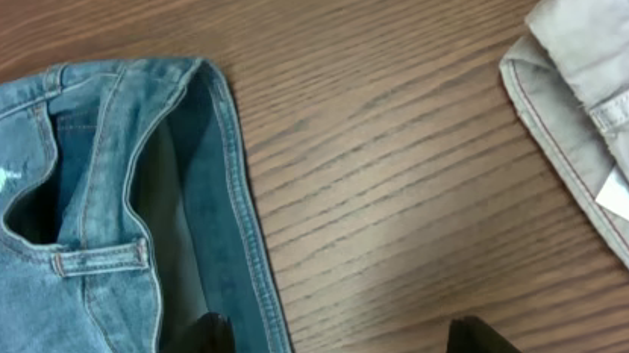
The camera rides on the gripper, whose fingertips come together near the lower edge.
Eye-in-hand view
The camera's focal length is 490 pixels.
Tell me which way, left or right, the TCP should go for the jeans near (14, 176).
Answer:
left
The jeans near (14, 176) — how far ahead of the fingertips along the approach axis? Measure in m. Digits only.
Answer:
0.187
